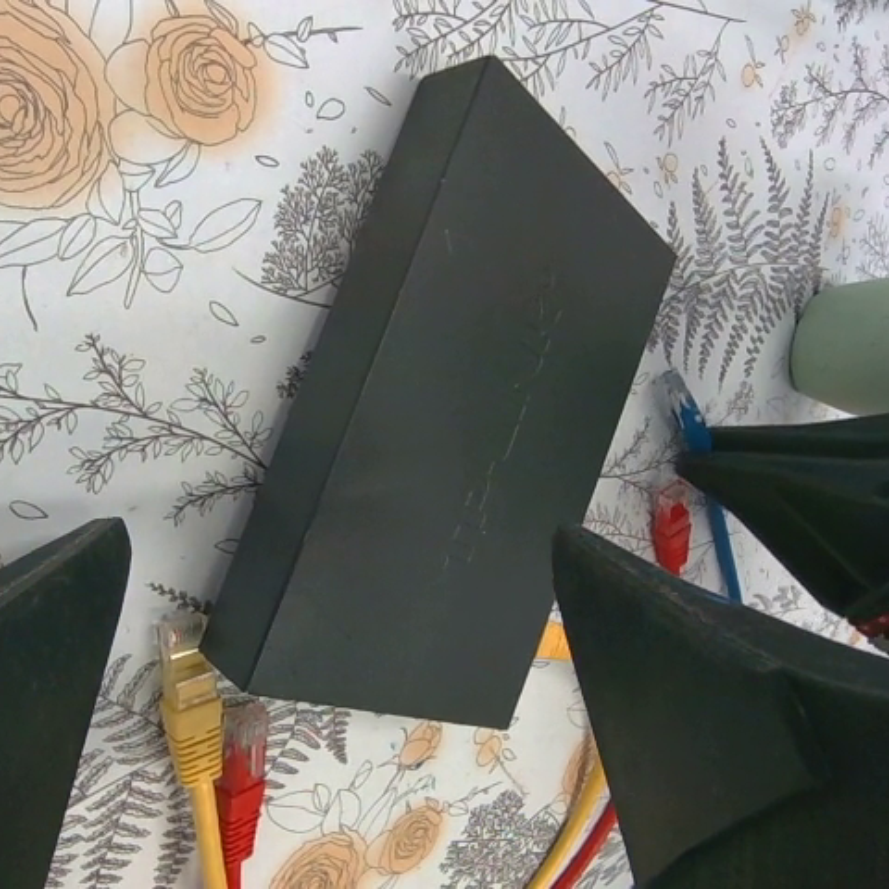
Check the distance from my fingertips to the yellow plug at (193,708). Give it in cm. about 6.5 cm
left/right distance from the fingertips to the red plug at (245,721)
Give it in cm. 2.6 cm to the left
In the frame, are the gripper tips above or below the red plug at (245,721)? above
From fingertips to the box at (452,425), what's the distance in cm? about 5.1 cm
